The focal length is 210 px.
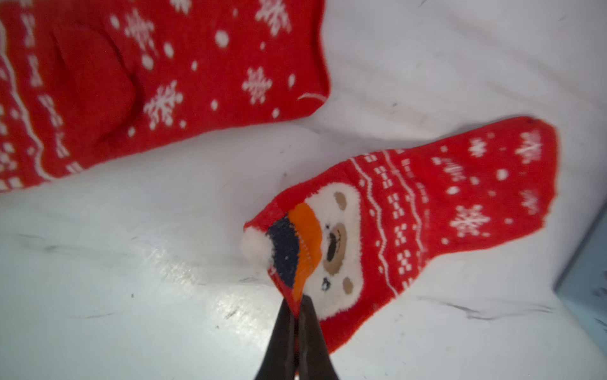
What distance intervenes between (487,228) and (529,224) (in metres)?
0.040

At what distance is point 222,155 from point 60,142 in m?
0.070

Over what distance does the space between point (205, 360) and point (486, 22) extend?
28.5 cm

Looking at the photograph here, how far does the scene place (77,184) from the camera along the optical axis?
0.351 feet

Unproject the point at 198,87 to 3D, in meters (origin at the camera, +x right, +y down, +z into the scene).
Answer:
(-0.052, -0.048, 0.104)

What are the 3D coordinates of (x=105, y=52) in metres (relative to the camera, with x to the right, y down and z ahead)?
(-0.094, -0.061, 0.099)

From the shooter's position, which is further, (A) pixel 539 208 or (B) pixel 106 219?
(A) pixel 539 208

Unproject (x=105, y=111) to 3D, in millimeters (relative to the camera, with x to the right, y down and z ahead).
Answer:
(-92, -34, 97)

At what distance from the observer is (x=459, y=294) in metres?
0.169

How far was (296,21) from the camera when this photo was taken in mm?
115

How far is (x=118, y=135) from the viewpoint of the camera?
100 mm

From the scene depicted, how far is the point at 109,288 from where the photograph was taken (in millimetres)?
113

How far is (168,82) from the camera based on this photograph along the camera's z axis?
4.20 inches

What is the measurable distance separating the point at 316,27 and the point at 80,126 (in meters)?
0.127

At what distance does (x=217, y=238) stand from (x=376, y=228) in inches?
3.64

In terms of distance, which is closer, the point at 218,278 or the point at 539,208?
the point at 218,278

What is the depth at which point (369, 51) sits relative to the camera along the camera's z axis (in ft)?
0.453

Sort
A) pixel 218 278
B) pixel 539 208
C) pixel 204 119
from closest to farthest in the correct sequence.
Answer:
pixel 204 119
pixel 218 278
pixel 539 208

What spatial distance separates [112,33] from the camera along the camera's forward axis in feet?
0.335

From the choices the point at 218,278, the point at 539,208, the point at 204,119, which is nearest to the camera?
the point at 204,119

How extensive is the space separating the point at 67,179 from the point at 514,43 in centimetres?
30.3

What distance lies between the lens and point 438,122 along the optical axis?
15.4cm

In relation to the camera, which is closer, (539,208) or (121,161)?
(121,161)
